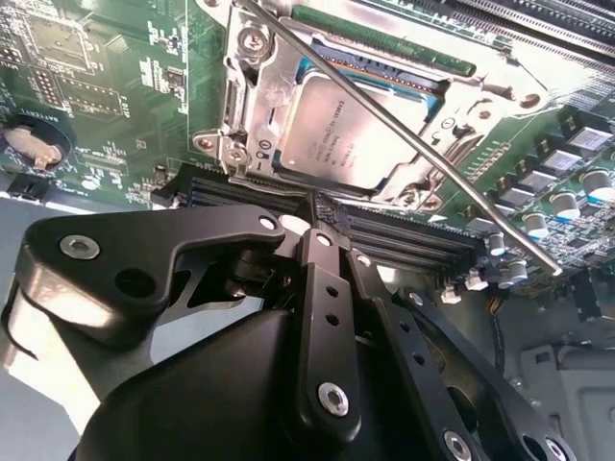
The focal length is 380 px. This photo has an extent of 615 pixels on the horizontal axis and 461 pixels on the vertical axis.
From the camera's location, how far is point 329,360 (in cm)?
7.1

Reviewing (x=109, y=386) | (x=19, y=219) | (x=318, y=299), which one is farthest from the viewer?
(x=19, y=219)

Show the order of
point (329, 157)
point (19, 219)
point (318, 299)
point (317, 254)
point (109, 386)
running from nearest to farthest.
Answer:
point (109, 386) → point (318, 299) → point (317, 254) → point (329, 157) → point (19, 219)

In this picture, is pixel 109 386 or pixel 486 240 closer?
pixel 109 386

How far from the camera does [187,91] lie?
12.4cm

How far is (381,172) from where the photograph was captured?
136 millimetres

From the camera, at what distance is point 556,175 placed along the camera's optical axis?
0.128m

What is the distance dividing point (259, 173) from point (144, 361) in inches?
3.44

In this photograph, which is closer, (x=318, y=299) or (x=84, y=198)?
(x=318, y=299)

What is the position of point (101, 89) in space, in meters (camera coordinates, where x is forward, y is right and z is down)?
(0.127, -0.070, -0.047)

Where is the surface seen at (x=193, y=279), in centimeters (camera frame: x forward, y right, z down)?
(9.7, -2.9, 1.3)

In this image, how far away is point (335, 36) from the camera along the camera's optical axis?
100 mm

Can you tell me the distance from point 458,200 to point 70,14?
0.482ft

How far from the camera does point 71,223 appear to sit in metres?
0.073

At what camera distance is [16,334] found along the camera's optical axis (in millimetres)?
71

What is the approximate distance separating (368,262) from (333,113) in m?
0.049

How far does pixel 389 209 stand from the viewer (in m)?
0.161

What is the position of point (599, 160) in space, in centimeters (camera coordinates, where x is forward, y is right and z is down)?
(12.9, 10.0, -2.4)

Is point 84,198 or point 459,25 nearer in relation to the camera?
point 459,25

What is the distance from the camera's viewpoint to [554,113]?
11.5 centimetres

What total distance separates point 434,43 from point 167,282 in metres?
0.089

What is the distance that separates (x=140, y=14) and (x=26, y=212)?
12.5cm

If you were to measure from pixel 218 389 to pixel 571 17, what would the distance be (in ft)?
0.372
